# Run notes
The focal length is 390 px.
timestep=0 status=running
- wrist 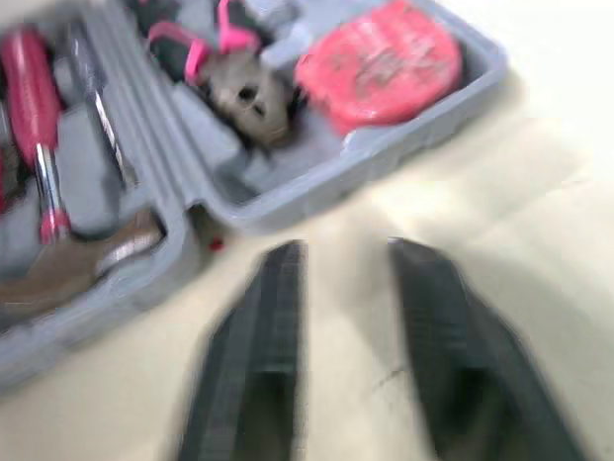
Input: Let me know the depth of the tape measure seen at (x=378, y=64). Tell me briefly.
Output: Close to 150 millimetres.
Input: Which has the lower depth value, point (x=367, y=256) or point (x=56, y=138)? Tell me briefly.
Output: I'd say point (x=367, y=256).
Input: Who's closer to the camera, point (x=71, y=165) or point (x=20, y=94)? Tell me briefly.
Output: Point (x=71, y=165) is in front.
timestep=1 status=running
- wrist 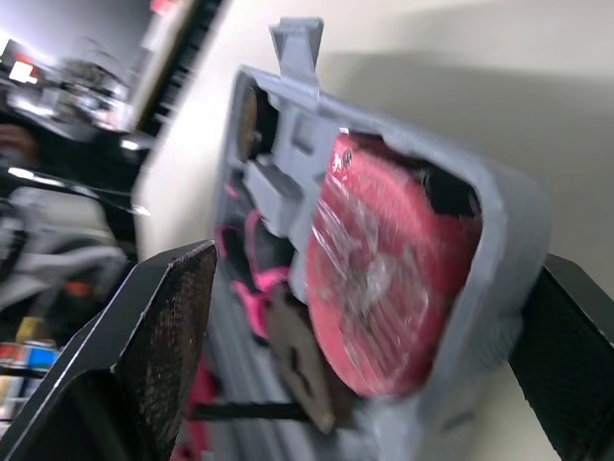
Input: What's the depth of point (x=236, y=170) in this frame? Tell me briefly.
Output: Around 210 millimetres.
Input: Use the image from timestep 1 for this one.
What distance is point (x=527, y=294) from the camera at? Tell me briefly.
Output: Point (x=527, y=294) sits about 73 millimetres away.
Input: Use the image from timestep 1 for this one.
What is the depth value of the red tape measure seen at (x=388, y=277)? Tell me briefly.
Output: Somewhere near 86 millimetres.
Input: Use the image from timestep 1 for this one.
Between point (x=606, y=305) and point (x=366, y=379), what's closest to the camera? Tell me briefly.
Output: The nearer one is point (x=606, y=305).
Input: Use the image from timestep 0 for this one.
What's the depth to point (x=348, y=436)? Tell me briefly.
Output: Roughly 112 millimetres.
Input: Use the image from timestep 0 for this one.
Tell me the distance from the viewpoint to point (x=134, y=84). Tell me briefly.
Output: I'd say 179 millimetres.
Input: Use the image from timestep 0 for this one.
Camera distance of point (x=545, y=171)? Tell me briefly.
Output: 139 millimetres or so.
